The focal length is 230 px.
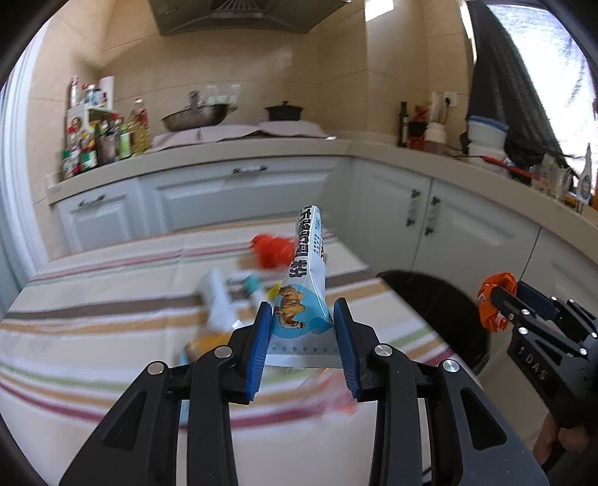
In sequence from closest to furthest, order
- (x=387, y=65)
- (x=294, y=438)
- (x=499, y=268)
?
(x=294, y=438) < (x=499, y=268) < (x=387, y=65)

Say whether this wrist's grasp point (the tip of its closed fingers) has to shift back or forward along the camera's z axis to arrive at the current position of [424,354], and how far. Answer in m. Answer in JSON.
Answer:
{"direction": "forward", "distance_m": 0.071}

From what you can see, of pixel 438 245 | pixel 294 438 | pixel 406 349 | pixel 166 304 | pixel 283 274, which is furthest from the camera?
pixel 438 245

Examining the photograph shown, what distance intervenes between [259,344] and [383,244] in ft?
2.617

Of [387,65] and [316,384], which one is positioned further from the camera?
[387,65]

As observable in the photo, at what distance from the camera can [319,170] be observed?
0.845 metres

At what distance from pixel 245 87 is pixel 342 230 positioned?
0.964 metres

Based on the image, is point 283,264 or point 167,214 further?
point 167,214

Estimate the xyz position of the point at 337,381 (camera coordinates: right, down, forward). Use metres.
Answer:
(0.032, 0.119, 0.183)

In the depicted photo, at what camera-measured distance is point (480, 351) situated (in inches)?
11.23

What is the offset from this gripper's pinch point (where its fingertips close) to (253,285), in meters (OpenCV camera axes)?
(-0.063, 0.010, 0.161)

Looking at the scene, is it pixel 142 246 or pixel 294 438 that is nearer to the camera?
pixel 294 438

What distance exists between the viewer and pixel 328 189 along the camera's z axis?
2.950 feet

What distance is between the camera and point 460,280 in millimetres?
522

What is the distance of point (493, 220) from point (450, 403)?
0.557m

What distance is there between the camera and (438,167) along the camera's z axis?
497mm

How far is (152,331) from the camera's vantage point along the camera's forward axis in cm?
21.8

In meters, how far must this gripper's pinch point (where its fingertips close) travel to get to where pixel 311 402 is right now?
0.100

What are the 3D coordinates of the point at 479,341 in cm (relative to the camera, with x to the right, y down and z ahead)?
(33.4, 17.0, 31.0)

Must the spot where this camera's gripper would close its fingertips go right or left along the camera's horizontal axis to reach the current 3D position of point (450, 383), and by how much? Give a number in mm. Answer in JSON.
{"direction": "right", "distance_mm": 46}

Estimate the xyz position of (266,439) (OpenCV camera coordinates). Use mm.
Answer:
(-28, 146, 132)

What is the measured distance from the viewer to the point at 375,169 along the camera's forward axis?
769mm

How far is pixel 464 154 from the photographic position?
2.625 ft

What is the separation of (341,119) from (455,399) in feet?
4.100

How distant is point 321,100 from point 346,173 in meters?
0.649

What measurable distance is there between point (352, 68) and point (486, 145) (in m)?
0.712

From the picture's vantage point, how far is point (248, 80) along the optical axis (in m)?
1.003
